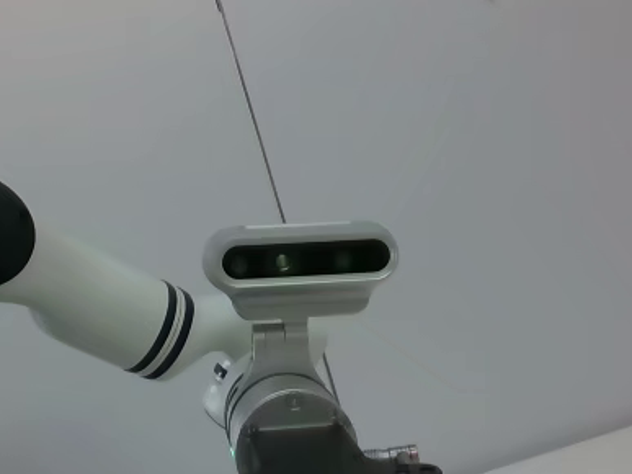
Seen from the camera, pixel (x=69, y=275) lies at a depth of 52.5cm.
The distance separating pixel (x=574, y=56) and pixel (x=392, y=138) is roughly 18.3cm.
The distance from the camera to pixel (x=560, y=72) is 93.5cm.
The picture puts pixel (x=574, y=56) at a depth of 93.7cm.
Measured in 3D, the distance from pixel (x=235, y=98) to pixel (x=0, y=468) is 39.4cm.
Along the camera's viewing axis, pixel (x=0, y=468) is 87.1cm out.
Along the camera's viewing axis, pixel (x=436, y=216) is 91.7cm out.
